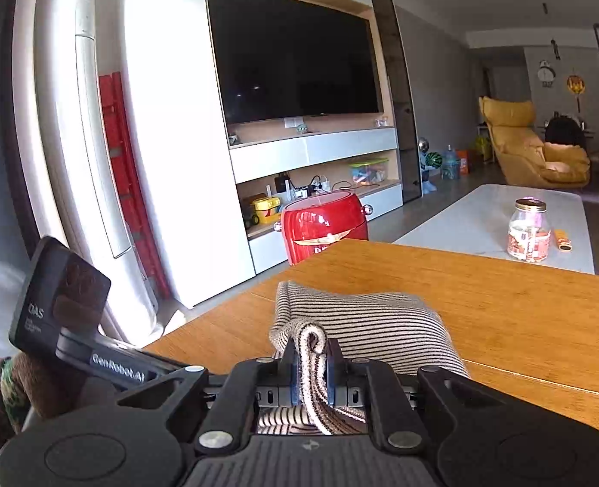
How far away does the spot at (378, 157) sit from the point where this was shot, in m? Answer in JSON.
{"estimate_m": 2.794}
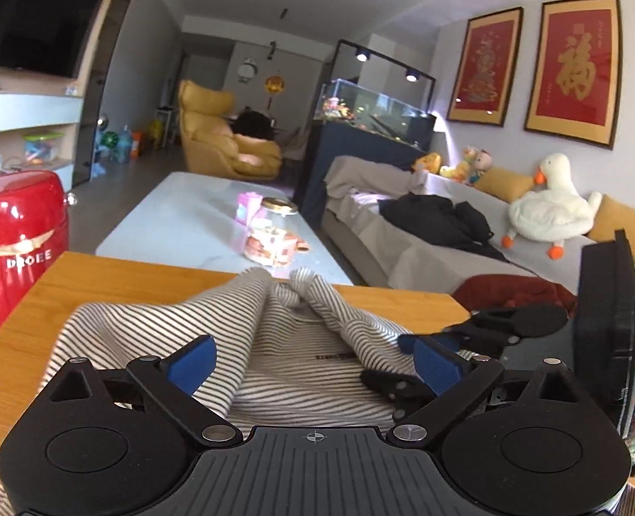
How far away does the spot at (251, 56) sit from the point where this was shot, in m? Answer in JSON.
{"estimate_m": 4.961}
